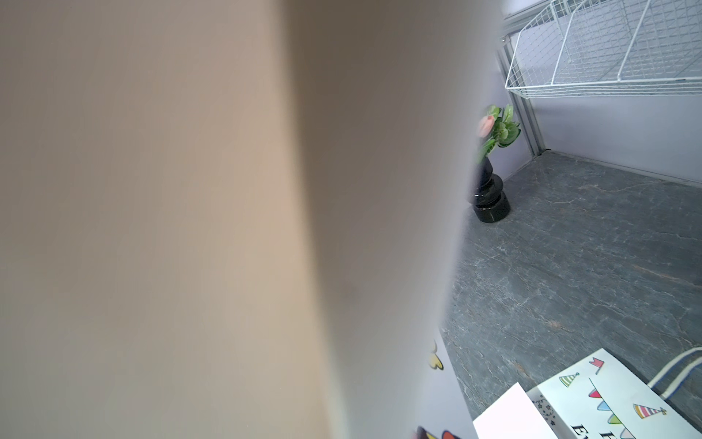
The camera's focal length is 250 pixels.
Query: The potted plant remains still. In the picture, must the bag @ <593, 401> travel down or up to get to it?
Result: up
Query: Thinking about the bag @ <593, 401>, would the potted plant need to go farther away from the camera or closer to the camera to end up in the same spot?
Result: closer
Query: With respect to the camera, is the bag @ <593, 401> moved farther or closer when it's brought to the vase?
Result: farther
Query: Is the vase narrow enough for gripper fingers that max out at 0.032 m? (Y/N)
Result: N
Query: In the image, to move the vase to the potted plant, is the direction down or up?
Result: up
Query: Does the vase have to shift right or left so it's in the horizontal middle of the photo?
Result: left
